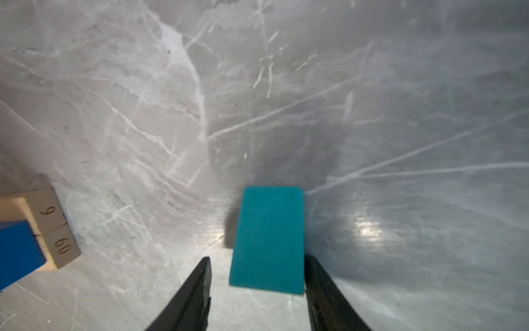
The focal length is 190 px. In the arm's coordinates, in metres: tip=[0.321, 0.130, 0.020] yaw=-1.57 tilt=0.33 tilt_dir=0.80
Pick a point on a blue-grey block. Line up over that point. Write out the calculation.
Blue-grey block: pixel (269, 251)
Where the gripper would land: (260, 254)
Offset right in the image ≈ 0.008 m
Offset up in the image ≈ 0.018 m
Image right, in the arm's axes = (cos(yaw), sin(yaw)) = (cos(-1.57), sin(-1.57)) = (0.001, -1.000)
Image up, in the arm's axes = (-sin(yaw), cos(yaw)) = (1.000, 0.001)
Move = offset right × image right + offset up × image up = 0.008 × (0.001, -1.000) + 0.018 × (1.000, 0.001) = (0.018, -0.008) m
New position = tip + move = (0.321, 0.130) + (0.018, -0.008) = (0.339, 0.122) m
Distance to move = √(0.018² + (-0.008)²) = 0.01970 m
Lined up to begin with (within 0.02 m)? 0.01970 < 0.02, so yes
